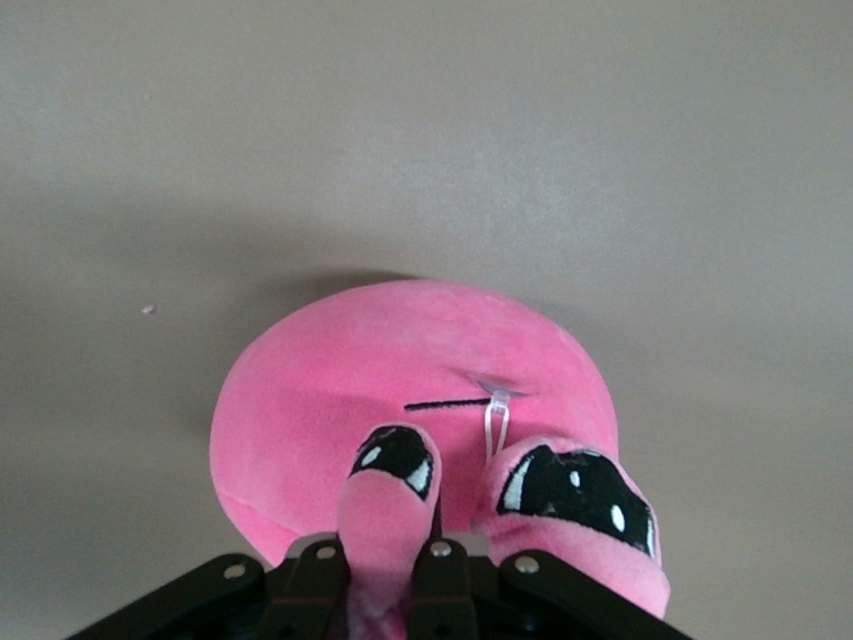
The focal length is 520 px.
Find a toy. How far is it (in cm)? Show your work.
Location: (389, 394)
Endpoints: (212, 473), (616, 442)
Apparent size = √((616 − 212)² + (473 − 442)²) = 405 px
Actual size ≈ 16.8 cm
Distance = focal length × actual size / apparent size = 520 × 16.8 / 405 = 21.6 cm
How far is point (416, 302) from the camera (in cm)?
24.0
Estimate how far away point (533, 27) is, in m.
0.305
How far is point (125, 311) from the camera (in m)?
0.321
